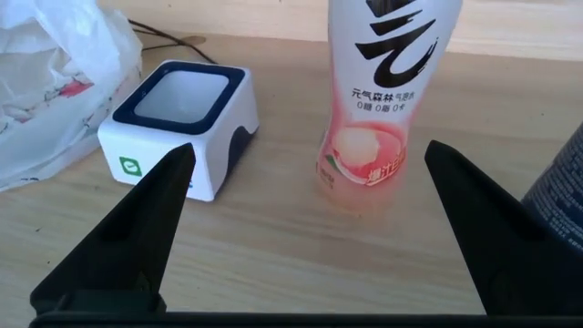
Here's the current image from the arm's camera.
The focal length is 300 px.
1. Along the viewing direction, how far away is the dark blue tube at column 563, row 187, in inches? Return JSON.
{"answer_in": 6.9}
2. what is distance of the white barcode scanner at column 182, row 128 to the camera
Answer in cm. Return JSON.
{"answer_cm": 21.4}
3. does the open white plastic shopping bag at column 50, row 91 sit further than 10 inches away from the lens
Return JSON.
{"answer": true}
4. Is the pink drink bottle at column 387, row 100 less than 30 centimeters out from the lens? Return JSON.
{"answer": true}
